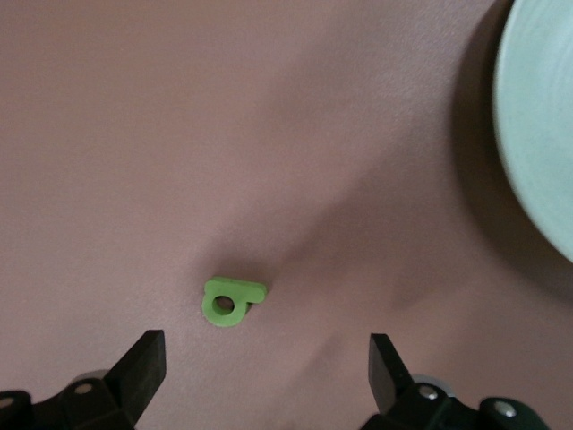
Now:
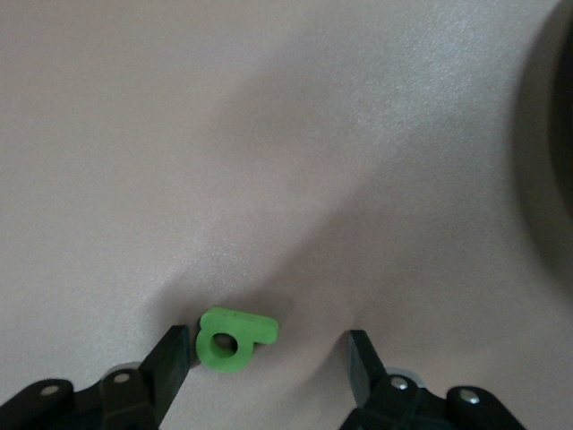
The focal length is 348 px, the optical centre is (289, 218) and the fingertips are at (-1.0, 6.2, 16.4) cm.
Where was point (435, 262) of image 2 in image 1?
[404, 241]
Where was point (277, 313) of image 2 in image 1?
[265, 279]
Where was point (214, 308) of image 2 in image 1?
[214, 277]
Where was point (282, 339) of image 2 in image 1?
[271, 300]
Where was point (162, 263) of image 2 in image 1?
[173, 243]
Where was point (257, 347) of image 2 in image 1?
[250, 305]
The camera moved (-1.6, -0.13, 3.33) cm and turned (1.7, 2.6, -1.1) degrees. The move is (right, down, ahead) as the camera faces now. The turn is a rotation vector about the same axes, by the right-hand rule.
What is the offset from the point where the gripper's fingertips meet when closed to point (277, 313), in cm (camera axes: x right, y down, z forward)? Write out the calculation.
In image 1: (265, 279)
Lens distortion: small
Corrected for the turn = (265, 279) rotated by (-1.7, -2.6, 1.1) degrees = (248, 289)
Parallax in x = 248 - 277 = -29 px
Pixels from centre = 248 - 289 = -41 px
Depth = (focal length * move right - pixels from centre * move ahead) / parallax = (348 * (-1.6) - (-41) * 3.33) / (-29) = (-556.8 - (-136.53)) / (-29) = -420.27 / (-29) = 14.5 cm
Right of the camera = (x - centre x) * depth / focal length = (277 - 289) * 14.5 / 348 = -0.5 cm
Down from the camera = (y - centre y) * depth / focal length = (313 - 218) * 14.5 / 348 = 4.0 cm
Offset = (right, down, depth) - fingertips = (-0.5, 4.0, 14.5) - (-1.0, 6.2, 16.4) = (0.5, -2.2, -1.9) cm
Between the fingers? no
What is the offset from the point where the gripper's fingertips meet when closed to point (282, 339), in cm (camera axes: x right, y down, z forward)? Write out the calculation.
In image 1: (271, 300)
Lens distortion: small
Corrected for the turn = (271, 300) rotated by (-1.7, -2.6, 1.1) degrees = (253, 311)
Parallax in x = 253 - 282 = -29 px
Pixels from centre = 253 - 289 = -36 px
Depth = (focal length * move right - pixels from centre * move ahead) / parallax = (348 * (-1.6) - (-36) * 3.33) / (-29) = (-556.8 - (-119.88)) / (-29) = -436.92 / (-29) = 15.1 cm
Right of the camera = (x - centre x) * depth / focal length = (282 - 289) * 15.1 / 348 = -0.3 cm
Down from the camera = (y - centre y) * depth / focal length = (339 - 218) * 15.1 / 348 = 5.3 cm
Offset = (right, down, depth) - fingertips = (-0.3, 5.3, 15.1) - (-1.0, 6.2, 16.4) = (0.7, -0.9, -1.3) cm
Between the fingers? maybe
